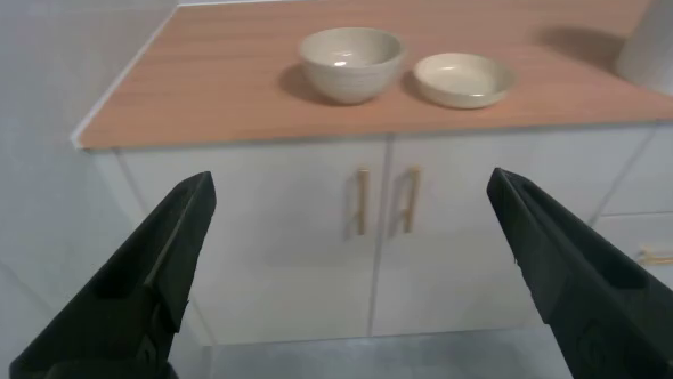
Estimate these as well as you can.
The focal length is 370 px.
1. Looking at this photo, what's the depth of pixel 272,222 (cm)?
Approximately 60.8 centimeters.
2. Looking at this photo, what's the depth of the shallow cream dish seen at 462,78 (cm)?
Approximately 56.2 centimeters.
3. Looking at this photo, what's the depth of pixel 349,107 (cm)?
Approximately 50.6 centimeters.
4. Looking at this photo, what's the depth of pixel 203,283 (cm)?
Approximately 70.6 centimeters.
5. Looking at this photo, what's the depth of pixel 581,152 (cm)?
Approximately 56.7 centimeters.
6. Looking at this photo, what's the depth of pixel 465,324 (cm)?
Approximately 92.1 centimeters.
